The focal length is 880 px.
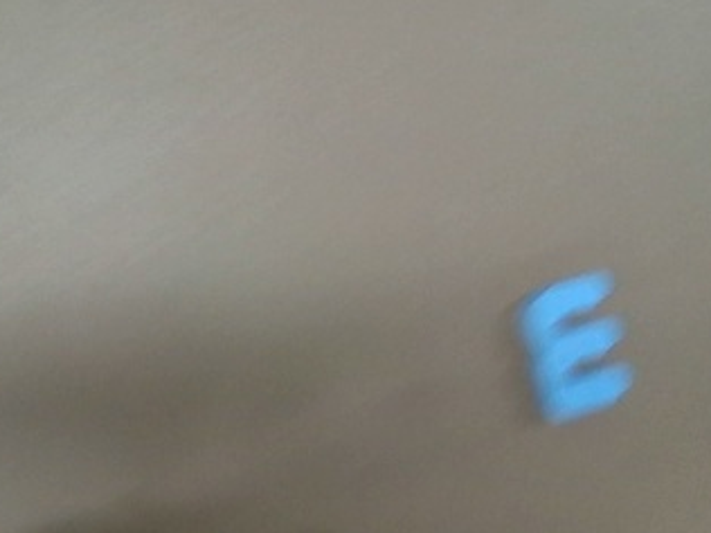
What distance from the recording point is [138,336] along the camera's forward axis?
0.729 feet

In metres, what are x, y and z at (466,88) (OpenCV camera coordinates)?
(0.030, -0.049, 0.250)

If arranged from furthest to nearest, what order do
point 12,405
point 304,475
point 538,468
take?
1. point 538,468
2. point 304,475
3. point 12,405

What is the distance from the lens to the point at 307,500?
0.773 feet

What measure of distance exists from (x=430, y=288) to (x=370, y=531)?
0.228ft

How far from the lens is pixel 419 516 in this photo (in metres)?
0.245

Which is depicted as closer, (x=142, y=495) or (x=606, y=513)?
(x=142, y=495)

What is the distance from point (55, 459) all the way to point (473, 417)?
11.6 centimetres

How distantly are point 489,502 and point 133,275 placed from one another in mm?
119

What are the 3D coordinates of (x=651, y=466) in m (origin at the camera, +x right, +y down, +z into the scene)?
(0.087, 0.060, 0.267)

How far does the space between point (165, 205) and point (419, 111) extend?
0.075m

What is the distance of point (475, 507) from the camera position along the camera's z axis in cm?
25.1

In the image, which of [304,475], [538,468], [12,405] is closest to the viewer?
[12,405]

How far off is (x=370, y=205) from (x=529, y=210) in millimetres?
48

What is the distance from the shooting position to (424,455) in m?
0.246

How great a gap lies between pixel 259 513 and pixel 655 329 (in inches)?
5.07

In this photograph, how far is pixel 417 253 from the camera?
0.806ft

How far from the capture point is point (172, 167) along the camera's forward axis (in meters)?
0.225

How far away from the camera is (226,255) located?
0.752ft

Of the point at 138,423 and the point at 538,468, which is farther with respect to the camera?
the point at 538,468

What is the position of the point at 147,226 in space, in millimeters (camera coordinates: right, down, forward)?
(-54, -10, 223)

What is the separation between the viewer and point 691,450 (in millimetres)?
271

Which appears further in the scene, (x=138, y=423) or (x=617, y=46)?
(x=617, y=46)
